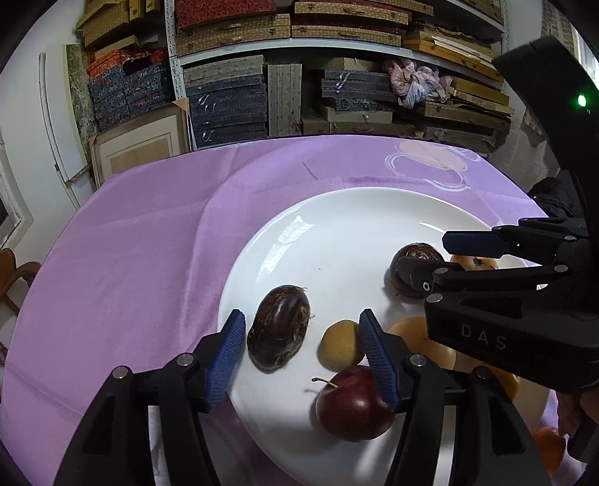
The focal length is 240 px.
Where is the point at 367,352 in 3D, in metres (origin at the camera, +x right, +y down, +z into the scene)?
(0.031, 0.050, 0.097)

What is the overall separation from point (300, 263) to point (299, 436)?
0.414ft

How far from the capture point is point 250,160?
1.245ft

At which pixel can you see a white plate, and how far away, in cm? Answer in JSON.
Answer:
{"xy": [340, 223], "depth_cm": 21.3}

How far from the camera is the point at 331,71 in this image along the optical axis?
915 millimetres

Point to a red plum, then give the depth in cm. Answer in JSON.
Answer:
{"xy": [354, 405], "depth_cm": 8.2}

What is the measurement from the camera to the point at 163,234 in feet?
0.804

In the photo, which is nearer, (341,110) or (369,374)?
(369,374)

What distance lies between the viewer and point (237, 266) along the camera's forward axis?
0.155m

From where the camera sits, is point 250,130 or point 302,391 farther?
point 250,130

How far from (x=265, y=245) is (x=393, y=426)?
0.501ft

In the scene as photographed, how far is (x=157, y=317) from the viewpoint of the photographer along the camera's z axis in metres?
0.167

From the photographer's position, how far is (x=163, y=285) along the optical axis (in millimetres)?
191

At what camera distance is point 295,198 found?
10.88 inches

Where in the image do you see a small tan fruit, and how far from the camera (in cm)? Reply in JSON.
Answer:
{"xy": [340, 347], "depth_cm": 12.0}

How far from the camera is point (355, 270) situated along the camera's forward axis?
0.189m

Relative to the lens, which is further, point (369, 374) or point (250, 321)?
point (250, 321)

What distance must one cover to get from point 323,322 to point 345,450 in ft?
0.289

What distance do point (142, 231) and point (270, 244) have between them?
7.64 inches

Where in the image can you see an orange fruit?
[549,449]

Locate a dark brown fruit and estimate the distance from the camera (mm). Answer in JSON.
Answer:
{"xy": [279, 332], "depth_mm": 113}

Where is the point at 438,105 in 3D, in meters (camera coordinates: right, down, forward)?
(0.697, -0.705, 0.888)
